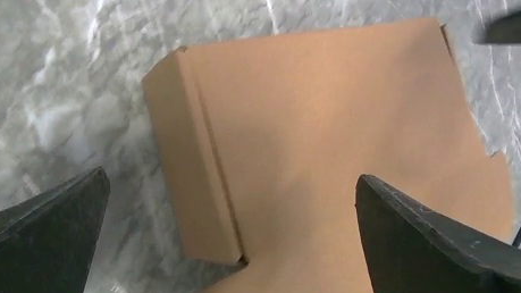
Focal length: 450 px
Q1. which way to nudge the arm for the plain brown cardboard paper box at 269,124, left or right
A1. right

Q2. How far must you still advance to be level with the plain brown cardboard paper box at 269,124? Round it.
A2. 5 cm

